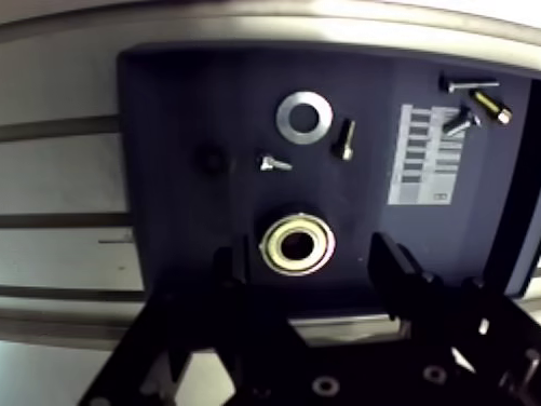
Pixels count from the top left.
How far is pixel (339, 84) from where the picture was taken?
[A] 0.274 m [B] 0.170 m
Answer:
[B]
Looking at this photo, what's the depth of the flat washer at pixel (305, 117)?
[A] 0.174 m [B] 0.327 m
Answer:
[A]
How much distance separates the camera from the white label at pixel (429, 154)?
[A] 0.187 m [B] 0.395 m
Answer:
[A]
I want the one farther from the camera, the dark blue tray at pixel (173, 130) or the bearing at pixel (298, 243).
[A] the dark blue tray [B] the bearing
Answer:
[B]
